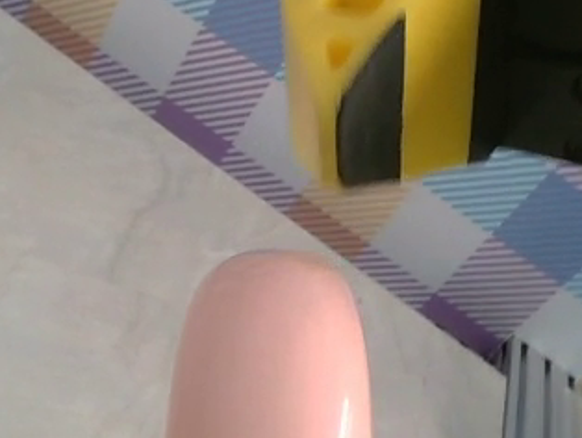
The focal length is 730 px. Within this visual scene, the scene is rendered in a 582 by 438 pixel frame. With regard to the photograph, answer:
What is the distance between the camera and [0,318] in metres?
0.440

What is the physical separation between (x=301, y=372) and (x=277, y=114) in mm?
680

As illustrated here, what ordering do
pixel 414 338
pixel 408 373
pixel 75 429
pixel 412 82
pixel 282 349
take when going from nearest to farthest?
pixel 282 349 → pixel 412 82 → pixel 75 429 → pixel 408 373 → pixel 414 338

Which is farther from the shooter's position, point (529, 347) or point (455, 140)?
point (529, 347)

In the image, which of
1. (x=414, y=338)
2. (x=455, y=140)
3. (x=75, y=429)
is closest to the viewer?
(x=455, y=140)

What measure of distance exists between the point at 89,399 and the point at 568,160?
345mm

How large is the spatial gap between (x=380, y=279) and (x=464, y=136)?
2.083ft

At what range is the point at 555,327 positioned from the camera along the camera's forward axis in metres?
0.744

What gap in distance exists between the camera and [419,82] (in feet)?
0.413

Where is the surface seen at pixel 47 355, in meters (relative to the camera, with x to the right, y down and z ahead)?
(-0.149, 0.084, 0.439)

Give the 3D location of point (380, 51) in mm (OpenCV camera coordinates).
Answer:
(13, -25, 111)

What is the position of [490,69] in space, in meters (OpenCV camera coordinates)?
(0.042, -0.032, 0.157)

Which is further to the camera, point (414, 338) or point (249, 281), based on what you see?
point (414, 338)

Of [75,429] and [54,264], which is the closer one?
[75,429]

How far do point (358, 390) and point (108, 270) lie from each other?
1.542 feet

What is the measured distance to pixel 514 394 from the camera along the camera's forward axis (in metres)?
0.683

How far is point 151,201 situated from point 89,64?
0.250m

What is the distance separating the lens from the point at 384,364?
61.1 cm

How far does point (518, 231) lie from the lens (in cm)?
71.3

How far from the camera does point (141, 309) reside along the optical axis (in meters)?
0.509

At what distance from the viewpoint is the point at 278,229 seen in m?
0.672

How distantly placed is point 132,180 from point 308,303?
553mm

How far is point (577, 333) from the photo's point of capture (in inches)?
29.13
